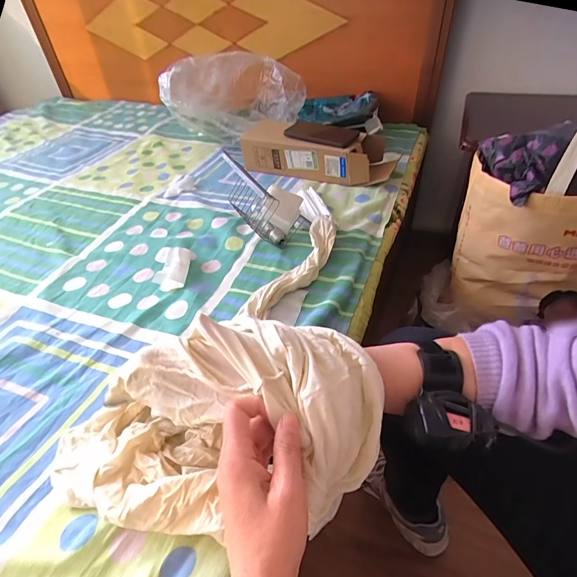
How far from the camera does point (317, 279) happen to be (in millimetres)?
596

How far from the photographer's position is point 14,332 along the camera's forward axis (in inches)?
21.55

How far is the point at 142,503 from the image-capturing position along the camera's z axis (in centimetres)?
31.5

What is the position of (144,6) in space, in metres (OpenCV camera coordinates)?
(-0.452, -0.881, 1.130)

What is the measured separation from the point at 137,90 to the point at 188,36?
0.36 metres

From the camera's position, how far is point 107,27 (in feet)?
4.03

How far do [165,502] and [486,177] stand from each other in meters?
0.64

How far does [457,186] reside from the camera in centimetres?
120.2

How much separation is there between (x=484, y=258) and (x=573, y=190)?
0.19 metres

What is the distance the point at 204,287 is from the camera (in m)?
0.60

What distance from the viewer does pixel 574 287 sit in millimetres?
624

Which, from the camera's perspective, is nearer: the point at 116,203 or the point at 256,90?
the point at 116,203

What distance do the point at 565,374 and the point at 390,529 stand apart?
58.3cm

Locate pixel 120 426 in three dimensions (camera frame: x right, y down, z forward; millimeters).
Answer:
(-195, 161, 420)

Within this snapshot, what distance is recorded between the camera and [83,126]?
1269mm

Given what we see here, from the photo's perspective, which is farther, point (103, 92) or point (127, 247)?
point (103, 92)

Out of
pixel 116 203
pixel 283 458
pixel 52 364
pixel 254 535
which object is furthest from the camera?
pixel 116 203

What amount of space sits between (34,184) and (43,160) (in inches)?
6.64

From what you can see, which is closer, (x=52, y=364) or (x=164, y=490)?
(x=164, y=490)

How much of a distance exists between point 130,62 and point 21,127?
1.491ft

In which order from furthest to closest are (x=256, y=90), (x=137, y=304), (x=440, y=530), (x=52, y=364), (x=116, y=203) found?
(x=256, y=90) → (x=116, y=203) → (x=440, y=530) → (x=137, y=304) → (x=52, y=364)

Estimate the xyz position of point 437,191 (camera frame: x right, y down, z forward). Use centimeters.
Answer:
(51.6, -33.5, 124.7)

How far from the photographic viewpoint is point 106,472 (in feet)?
1.14
